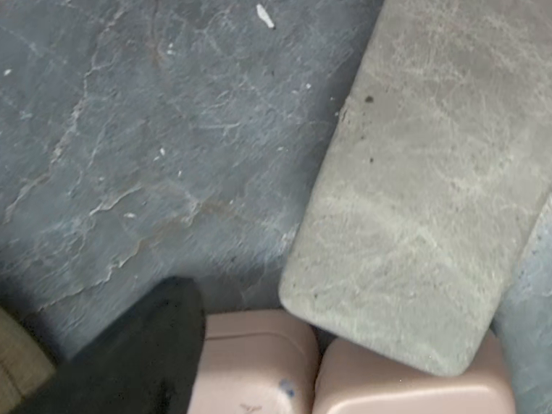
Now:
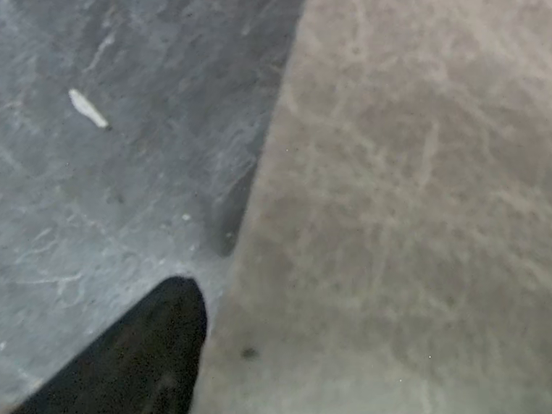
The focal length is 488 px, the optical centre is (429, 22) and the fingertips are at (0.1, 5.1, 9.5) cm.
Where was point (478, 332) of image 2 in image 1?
[475, 90]
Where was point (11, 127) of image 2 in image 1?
[219, 25]
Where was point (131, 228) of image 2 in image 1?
[275, 92]
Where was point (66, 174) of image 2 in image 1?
[244, 55]
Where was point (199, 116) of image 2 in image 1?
[325, 23]
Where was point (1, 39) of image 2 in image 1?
out of view
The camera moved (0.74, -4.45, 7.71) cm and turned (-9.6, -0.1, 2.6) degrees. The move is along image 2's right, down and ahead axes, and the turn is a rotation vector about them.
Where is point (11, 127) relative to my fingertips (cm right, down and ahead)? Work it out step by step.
In image 1: (219, 25)
Lens distortion: small
With the camera's turn undone = (219, 25) rotated by (9.6, 0.1, -2.6) degrees = (216, -48)
Disparity in x = 216 − 11 = 205 px
Pixels from centre = 216 − 429 = -213 px
Depth = (focal length × move right − pixels from centre × move ahead) / disparity = (488 × 0.74 − (-213) × 7.71) / 205 = (361.12 − (-1642.23)) / 205 = 2003.35 / 205 = 9.8 cm
Right of the camera = (x − centre x) × depth / focal length = (11 − 429) × 9.8 / 488 = -8.4 cm
Down from the camera = (y − centre y) × depth / focal length = (127 − 22) × 9.8 / 488 = 2.1 cm
Offset = (right, down, depth) − fingertips = (-8.4, 2.1, 9.8) − (0.1, 5.1, 9.5) = (-8.5, -3.0, 0.3) cm
Between the fingers? no
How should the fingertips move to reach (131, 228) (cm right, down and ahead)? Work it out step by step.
In image 1: (275, 92)
Lens distortion: small
With the camera's turn undone = (275, 92) rotated by (9.6, 0.1, -2.6) degrees = (279, 17)
Disparity in y = 17 − 228 = -211 px
Pixels from centre = 17 − 22 = -5 px
Depth = (focal length × move down − pixels from centre × move ahead) / disparity = (488 × (-4.45) − (-5) × 7.71) / (-211) = (-2171.6 − (-38.55)) / (-211) = -2133.05 / (-211) = 10.1 cm
Right of the camera ≈ -6.2 cm
Down from the camera ≈ 4.0 cm
Offset = (right, down, depth) − fingertips = (-6.2, 4.0, 10.1) − (0.1, 5.1, 9.5) = (-6.3, -1.1, 0.6) cm
Between the fingers? no
